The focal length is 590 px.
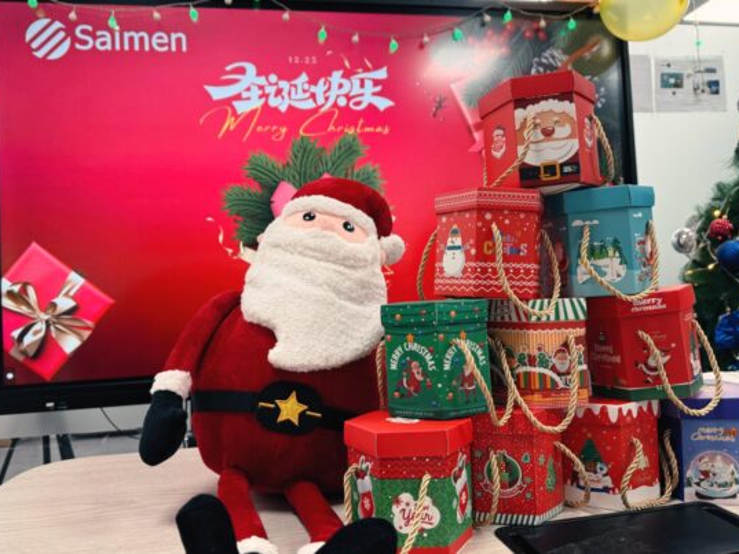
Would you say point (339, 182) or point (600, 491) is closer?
point (600, 491)

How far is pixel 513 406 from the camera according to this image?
0.72 m

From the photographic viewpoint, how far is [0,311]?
1.14 m

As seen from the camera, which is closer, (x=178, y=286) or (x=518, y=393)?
(x=518, y=393)

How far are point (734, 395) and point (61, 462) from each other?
3.54 feet

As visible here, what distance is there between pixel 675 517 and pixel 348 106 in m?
0.97

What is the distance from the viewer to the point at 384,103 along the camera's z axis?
4.30 ft

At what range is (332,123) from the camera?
4.25 ft

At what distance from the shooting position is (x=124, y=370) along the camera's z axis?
118 cm

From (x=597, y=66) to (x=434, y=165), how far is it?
0.45m

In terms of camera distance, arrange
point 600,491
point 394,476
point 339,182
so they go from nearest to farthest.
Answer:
point 394,476, point 600,491, point 339,182

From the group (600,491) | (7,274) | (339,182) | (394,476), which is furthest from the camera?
(7,274)

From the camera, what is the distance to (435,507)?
613 mm

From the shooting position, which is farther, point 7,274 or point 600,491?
point 7,274

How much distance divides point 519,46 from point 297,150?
22.5 inches

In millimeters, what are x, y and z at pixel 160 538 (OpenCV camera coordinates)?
(-253, 316, 701)

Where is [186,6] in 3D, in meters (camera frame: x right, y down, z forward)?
(-0.39, -0.58, 1.24)

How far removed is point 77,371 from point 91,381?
0.11 feet

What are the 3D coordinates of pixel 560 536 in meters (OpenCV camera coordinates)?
(0.21, 0.29, 0.65)

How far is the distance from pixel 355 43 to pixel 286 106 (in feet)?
0.72

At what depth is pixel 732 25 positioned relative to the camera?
2.73m

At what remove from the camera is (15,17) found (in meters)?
1.17

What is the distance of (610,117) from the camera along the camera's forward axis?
1361mm
